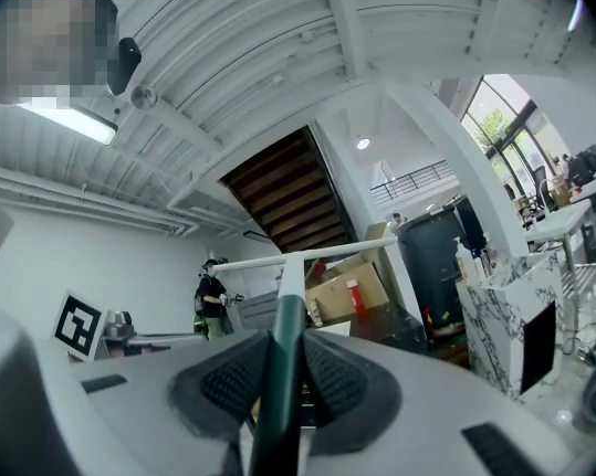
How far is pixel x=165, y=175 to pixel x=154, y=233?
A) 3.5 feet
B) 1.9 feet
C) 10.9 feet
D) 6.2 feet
A
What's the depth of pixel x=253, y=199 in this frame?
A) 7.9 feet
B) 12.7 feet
A
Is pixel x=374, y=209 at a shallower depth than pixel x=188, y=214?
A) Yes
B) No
A
